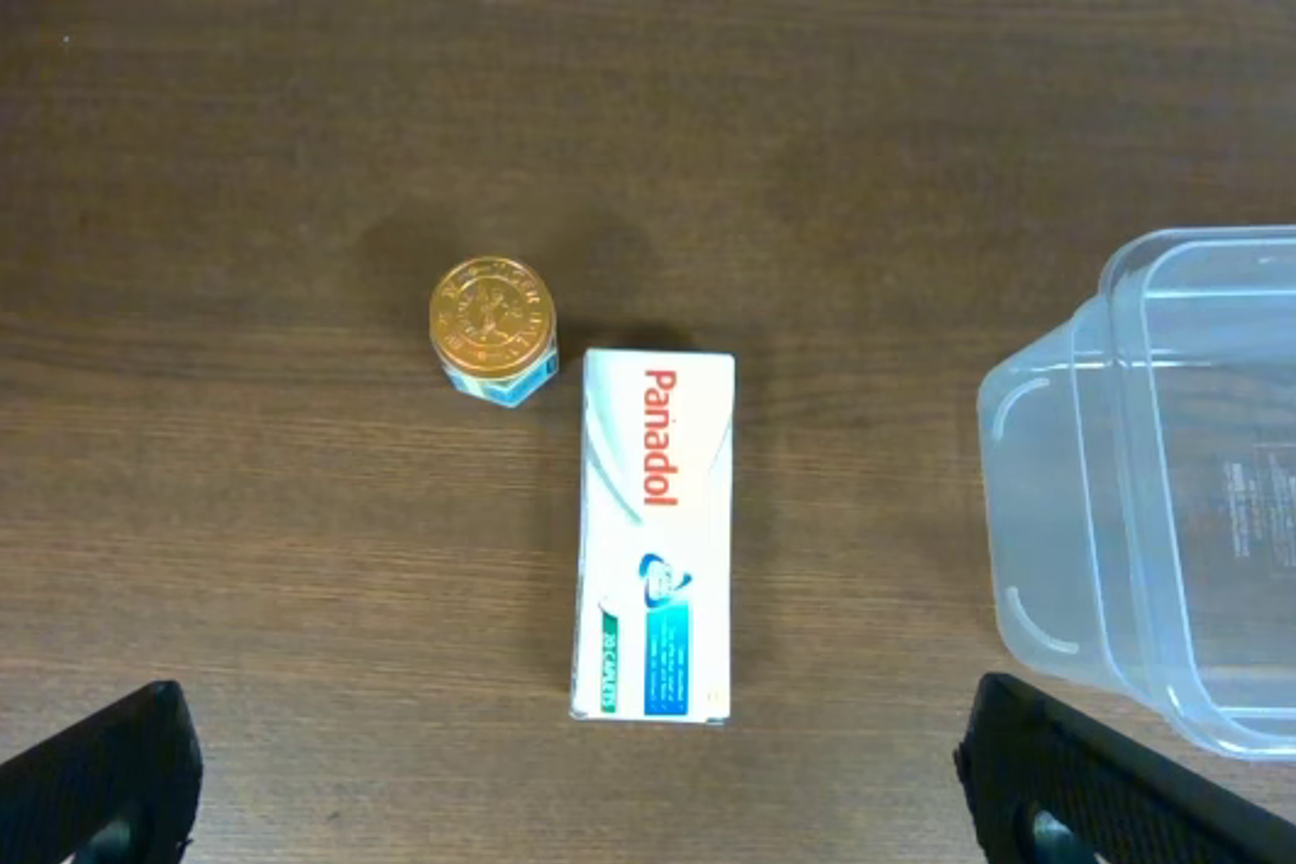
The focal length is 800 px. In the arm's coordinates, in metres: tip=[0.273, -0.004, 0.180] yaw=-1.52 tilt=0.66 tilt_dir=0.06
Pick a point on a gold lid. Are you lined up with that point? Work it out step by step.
Gold lid: at (491, 306)
Going straight down, the gripper lands at: (585, 648)
Gap right in the picture ≈ -0.031 m
Gap up in the picture ≈ 0.106 m
Picture right, in the arm's axes = (cos(yaw), sin(yaw)) = (cos(-1.52), sin(-1.52)) = (0.051, -0.999)
Picture up, in the arm's axes = (-sin(yaw), cos(yaw)) = (0.999, 0.051)
Move = gap right · picture right + gap up · picture up = -0.031 · (0.051, -0.999) + 0.106 · (0.999, 0.051) = (0.104, 0.036) m
New position = tip + move = (0.273, -0.004) + (0.104, 0.036) = (0.377, 0.032) m
Distance to move = √(0.104² + 0.036²) = 0.110 m
Lined up (within 0.02 m)? 0.110 ≥ 0.02, so no
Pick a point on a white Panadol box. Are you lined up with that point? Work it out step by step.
White Panadol box: at (652, 611)
Going straight down, the gripper lands at: (585, 648)
Gap right in the picture ≈ 0.021 m
Gap up in the picture ≈ 0.012 m
Picture right, in the arm's axes = (cos(yaw), sin(yaw)) = (cos(-1.52), sin(-1.52)) = (0.051, -0.999)
Picture up, in the arm's axes = (-sin(yaw), cos(yaw)) = (0.999, 0.051)
Move = gap right · picture right + gap up · picture up = 0.021 · (0.051, -0.999) + 0.012 · (0.999, 0.051) = (0.013, -0.020) m
New position = tip + move = (0.273, -0.004) + (0.013, -0.020) = (0.286, -0.024) m
Distance to move = √(0.013² + (-0.020)²) = 0.024 m
Lined up (within 0.02 m)? 0.024 ≥ 0.02, so no
